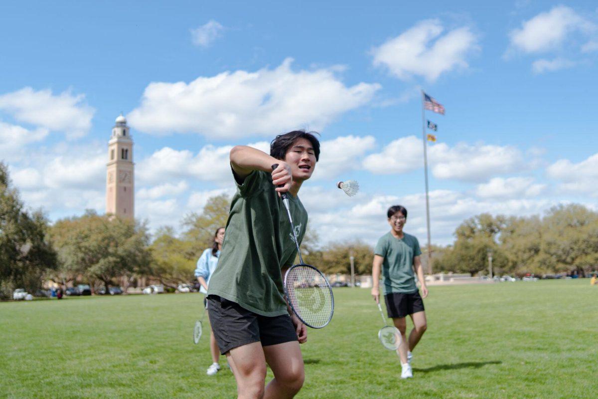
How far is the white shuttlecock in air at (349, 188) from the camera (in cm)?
443.0
